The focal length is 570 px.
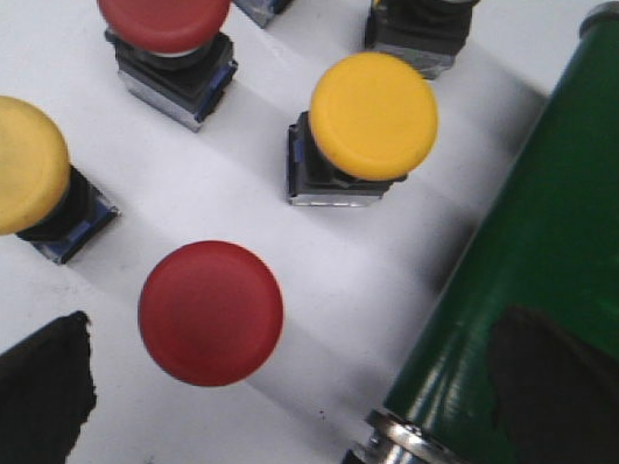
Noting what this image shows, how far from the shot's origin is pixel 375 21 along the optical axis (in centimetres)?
21.9

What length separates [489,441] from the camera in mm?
162

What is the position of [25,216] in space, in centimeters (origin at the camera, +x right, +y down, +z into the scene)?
(-7.4, -0.4, 14.8)

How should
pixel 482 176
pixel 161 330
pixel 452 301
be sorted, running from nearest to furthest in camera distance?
pixel 161 330
pixel 452 301
pixel 482 176

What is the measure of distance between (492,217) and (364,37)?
0.110m

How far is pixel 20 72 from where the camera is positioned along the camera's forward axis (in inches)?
8.85

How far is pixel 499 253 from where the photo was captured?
0.568 ft

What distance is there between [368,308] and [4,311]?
13.9 centimetres

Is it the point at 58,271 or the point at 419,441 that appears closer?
the point at 419,441

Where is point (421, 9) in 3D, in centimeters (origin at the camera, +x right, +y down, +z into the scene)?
(3.9, -7.8, 20.1)

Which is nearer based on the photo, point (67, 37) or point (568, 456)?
point (568, 456)

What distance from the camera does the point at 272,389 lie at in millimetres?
222

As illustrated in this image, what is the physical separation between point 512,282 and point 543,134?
50mm

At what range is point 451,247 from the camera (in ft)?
0.790

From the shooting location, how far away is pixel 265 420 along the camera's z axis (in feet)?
0.723

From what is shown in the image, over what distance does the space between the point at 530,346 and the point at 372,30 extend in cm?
16.5

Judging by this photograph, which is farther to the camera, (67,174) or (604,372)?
(67,174)

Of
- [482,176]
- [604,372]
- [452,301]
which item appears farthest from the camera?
[482,176]

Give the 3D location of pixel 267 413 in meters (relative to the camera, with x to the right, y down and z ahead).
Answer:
(-0.016, 0.069, 0.221)

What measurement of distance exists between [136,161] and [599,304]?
0.561 feet

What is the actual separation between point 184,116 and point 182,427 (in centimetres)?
11.8

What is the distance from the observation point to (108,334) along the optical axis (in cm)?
21.6

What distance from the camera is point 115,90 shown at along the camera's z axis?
9.04 inches
